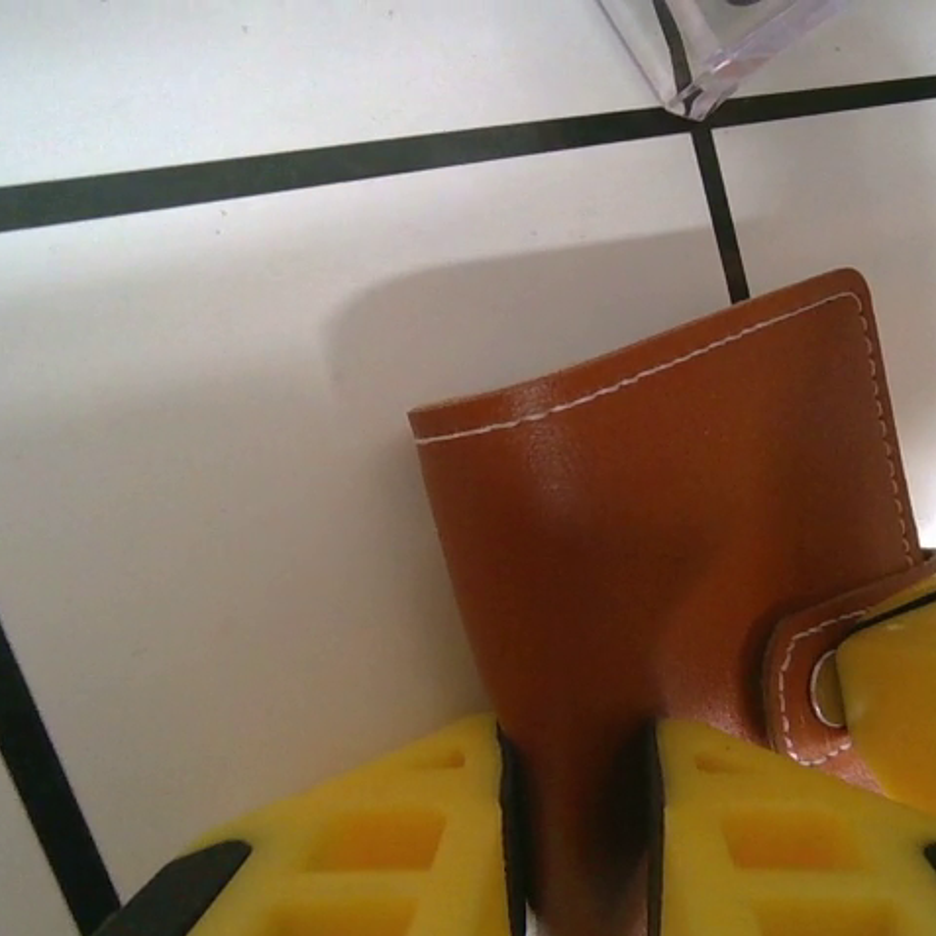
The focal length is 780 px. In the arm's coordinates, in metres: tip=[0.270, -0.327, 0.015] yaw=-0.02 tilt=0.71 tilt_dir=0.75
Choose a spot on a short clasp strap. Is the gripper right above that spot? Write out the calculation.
Short clasp strap: at (815, 677)
Where the gripper would land: (586, 758)
Offset right in the image ≈ 0.030 m
Offset up in the image ≈ 0.009 m
Image right, in the arm's axes = (cos(yaw), sin(yaw)) = (cos(-0.02), sin(-0.02)) = (1.000, -0.020)
Image up, in the arm's axes = (-sin(yaw), cos(yaw)) = (0.020, 1.000)
Move = offset right × image right + offset up × image up = 0.030 × (1.000, -0.020) + 0.009 × (0.020, 1.000) = (0.030, 0.008) m
Goal = tip + move = (0.270, -0.327) + (0.030, 0.008) = (0.300, -0.319) m
Length of the move = √(0.030² + 0.008²) = 0.031 m
Lined up (within 0.02 m)? 0.031 ≥ 0.02, so no
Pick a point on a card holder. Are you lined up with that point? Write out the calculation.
Card holder: at (677, 530)
Where the gripper would land: (586, 758)
Offset right in the image ≈ 0.007 m
Offset up in the image ≈ 0.028 m
Image right, in the arm's axes = (cos(yaw), sin(yaw)) = (cos(-0.02), sin(-0.02)) = (1.000, -0.020)
Image up, in the arm's axes = (-sin(yaw), cos(yaw)) = (0.020, 1.000)
Move = offset right × image right + offset up × image up = 0.007 × (1.000, -0.020) + 0.028 × (0.020, 1.000) = (0.008, 0.028) m
Goal = tip + move = (0.270, -0.327) + (0.008, 0.028) = (0.278, -0.299) m
Length of the move = √(0.008² + 0.028²) = 0.029 m
Lined up (within 0.02 m)? 0.029 ≥ 0.02, so no
